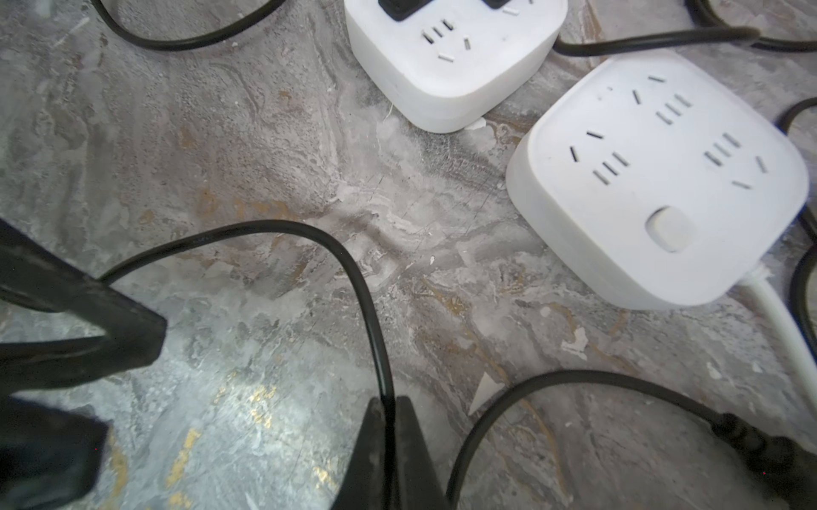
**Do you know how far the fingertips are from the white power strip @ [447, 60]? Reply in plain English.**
My estimate: 14.6 centimetres.

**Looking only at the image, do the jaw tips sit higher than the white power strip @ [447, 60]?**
No.

